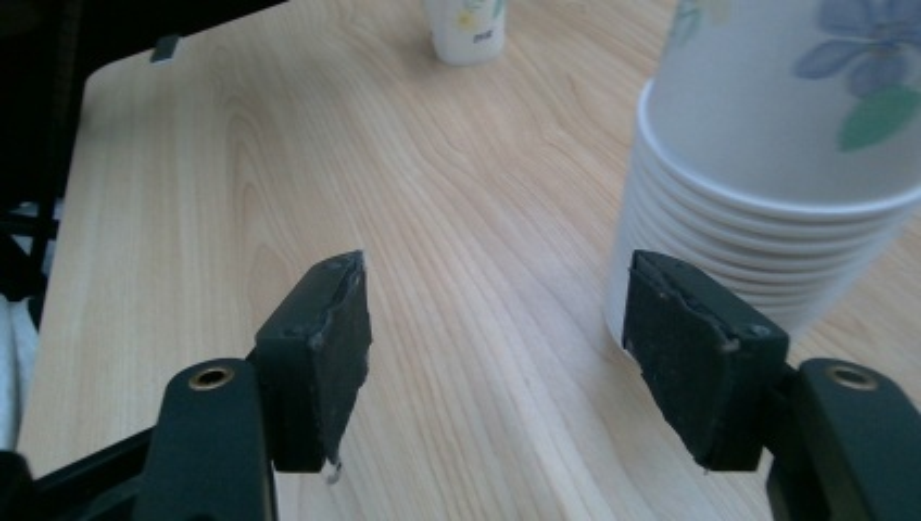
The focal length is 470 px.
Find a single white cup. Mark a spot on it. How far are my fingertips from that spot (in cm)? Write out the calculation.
Where the fingertips would meet: at (497, 287), depth: about 11.2 cm
Single white cup: at (468, 29), depth: about 32.5 cm
Forward = object depth - fingertip depth = 32.5 - 11.2 = 21.3 cm
Right of the fingertips: about -0.3 cm
Down from the fingertips: about -16.6 cm
Distance = sqrt(forward^2 + right^2 + down^2) = sqrt(21.3^2 + (-0.3)^2 + (-16.6)^2) = 27.0 cm
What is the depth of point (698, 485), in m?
0.163
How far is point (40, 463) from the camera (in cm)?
20.8
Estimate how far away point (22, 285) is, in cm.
35.8
